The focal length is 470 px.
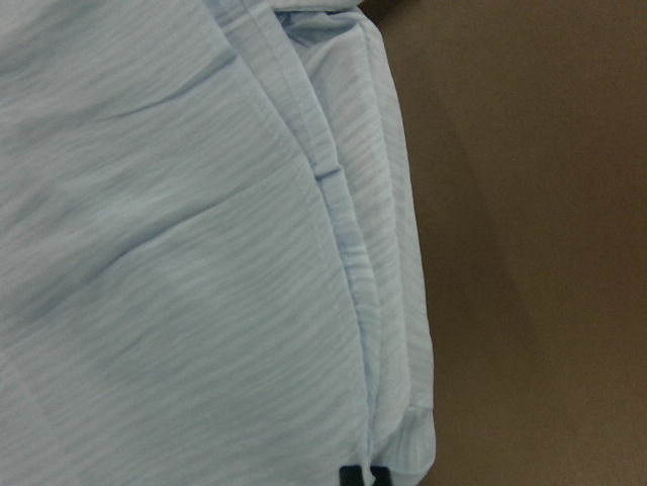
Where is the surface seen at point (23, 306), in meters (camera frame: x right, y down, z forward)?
(-0.165, 0.035, 0.255)

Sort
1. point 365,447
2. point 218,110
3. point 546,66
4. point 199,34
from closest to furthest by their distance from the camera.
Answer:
point 365,447
point 546,66
point 199,34
point 218,110

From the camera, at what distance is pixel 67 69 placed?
0.779ft

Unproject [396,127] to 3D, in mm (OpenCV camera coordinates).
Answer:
(31, -50, 204)

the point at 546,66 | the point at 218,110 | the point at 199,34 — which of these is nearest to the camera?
the point at 546,66

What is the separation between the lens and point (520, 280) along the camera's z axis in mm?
203

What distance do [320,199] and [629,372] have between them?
15.7cm

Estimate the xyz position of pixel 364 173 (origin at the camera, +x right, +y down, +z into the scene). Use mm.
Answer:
(19, -32, 222)

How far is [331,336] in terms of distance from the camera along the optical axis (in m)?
0.211

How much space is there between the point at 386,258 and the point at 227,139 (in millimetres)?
106

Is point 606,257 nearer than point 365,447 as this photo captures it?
No

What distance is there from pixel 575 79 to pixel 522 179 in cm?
4.9

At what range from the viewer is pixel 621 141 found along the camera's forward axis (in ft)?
0.658

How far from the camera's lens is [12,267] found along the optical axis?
0.257 metres

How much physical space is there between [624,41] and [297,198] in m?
0.159

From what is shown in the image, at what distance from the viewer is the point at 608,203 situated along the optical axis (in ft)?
0.660

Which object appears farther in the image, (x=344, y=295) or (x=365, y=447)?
(x=344, y=295)

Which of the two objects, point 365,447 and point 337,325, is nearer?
point 365,447

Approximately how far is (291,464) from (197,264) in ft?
0.344

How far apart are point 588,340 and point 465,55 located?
0.135 m

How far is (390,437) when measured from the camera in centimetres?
17.6

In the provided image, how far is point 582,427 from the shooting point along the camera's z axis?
0.204 m

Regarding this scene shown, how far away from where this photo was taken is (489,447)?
20.6 cm
